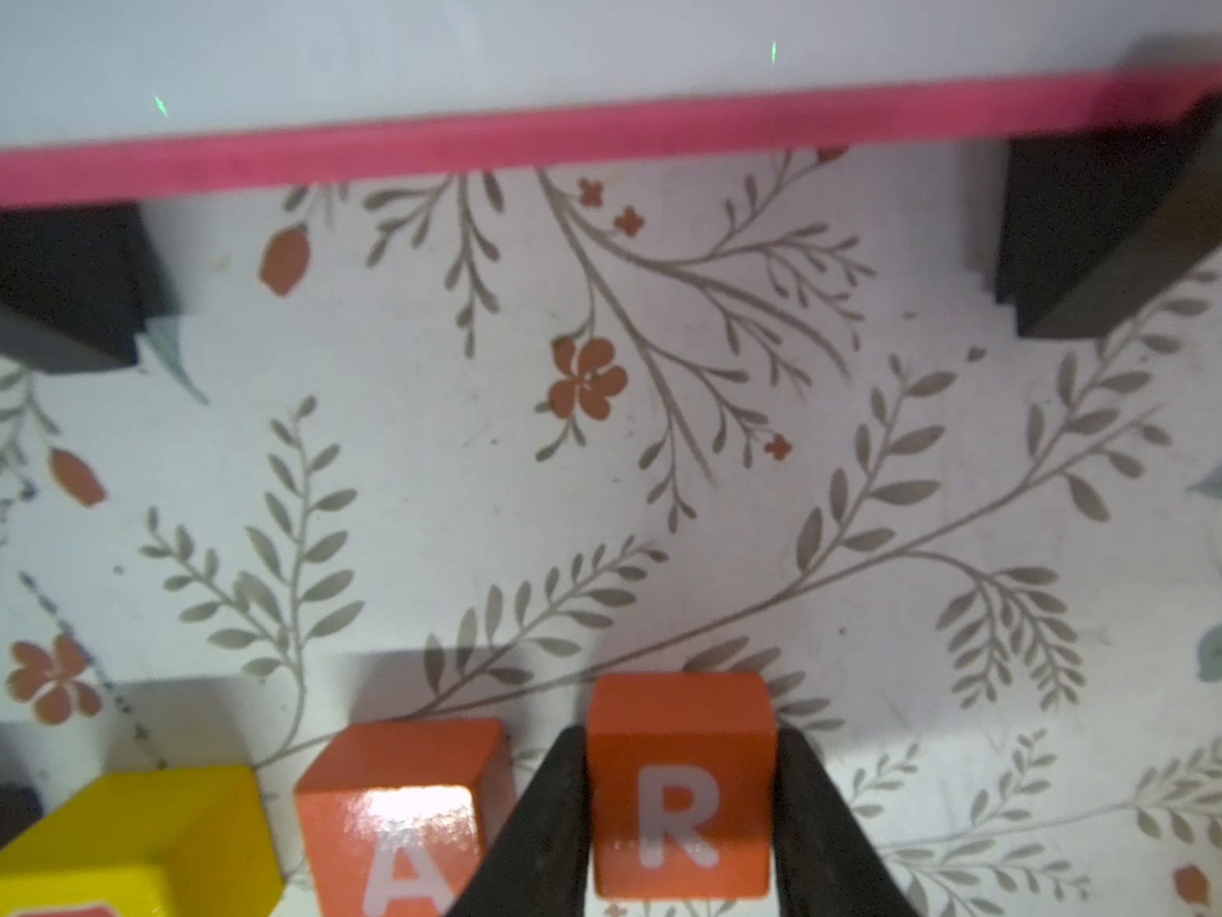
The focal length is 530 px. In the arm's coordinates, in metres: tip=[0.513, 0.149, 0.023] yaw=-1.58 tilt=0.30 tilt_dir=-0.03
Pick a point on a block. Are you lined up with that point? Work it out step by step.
Block: at (679, 731)
Where the gripper would land: (683, 766)
Offset right in the picture ≈ -0.001 m
Offset up in the picture ≈ 0.014 m
Picture right, in the arm's axes = (cos(yaw), sin(yaw)) = (cos(-1.58), sin(-1.58)) = (-0.009, -1.000)
Picture up, in the arm's axes = (-sin(yaw), cos(yaw)) = (1.000, -0.009)
Move = offset right · picture right + offset up · picture up = -0.001 · (-0.009, -1.000) + 0.014 · (1.000, -0.009) = (0.014, 0.001) m
New position = tip + move = (0.513, 0.149) + (0.014, 0.001) = (0.527, 0.150) m
Distance to move = √(0.014² + 0.001²) = 0.014 m
Lined up (within 0.02 m)? 0.014 < 0.02, so yes
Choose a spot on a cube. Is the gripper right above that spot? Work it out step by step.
Cube: at (405, 791)
Where the gripper would land: (683, 766)
Offset right in the picture ≈ -0.044 m
Offset up in the picture ≈ 0.005 m (measured in the arm's xy plane; from this camera angle, the point appears below the landing spot)
Picture right, in the arm's axes = (cos(yaw), sin(yaw)) = (cos(-1.58), sin(-1.58)) = (-0.009, -1.000)
Picture up, in the arm's axes = (-sin(yaw), cos(yaw)) = (1.000, -0.009)
Move = offset right · picture right + offset up · picture up = -0.044 · (-0.009, -1.000) + 0.005 · (1.000, -0.009) = (0.005, 0.044) m
New position = tip + move = (0.513, 0.149) + (0.005, 0.044) = (0.518, 0.193) m
Distance to move = √(0.005² + 0.044²) = 0.044 m
Lined up (within 0.02 m)? 0.044 ≥ 0.02, so no
